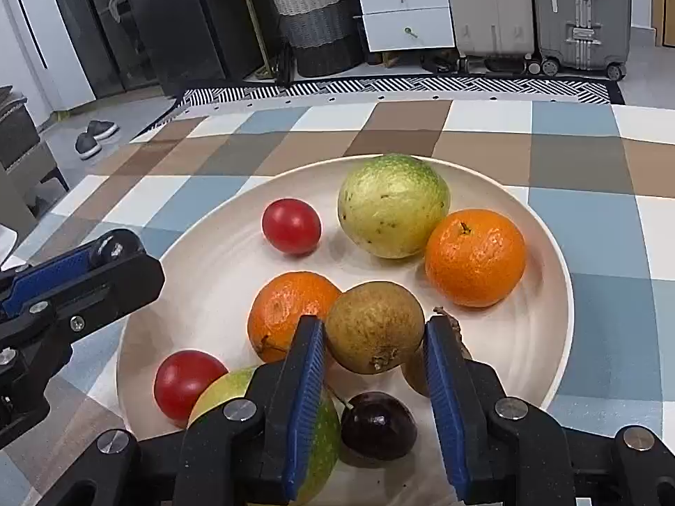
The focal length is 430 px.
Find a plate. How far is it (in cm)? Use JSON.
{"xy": [222, 260], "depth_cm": 22.7}
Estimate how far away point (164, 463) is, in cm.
6.6
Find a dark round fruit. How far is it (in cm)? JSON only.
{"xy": [377, 427], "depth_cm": 12.2}
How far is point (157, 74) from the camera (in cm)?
197.3
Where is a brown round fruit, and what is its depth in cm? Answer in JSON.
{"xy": [373, 326], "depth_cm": 11.2}
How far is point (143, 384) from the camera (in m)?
0.159
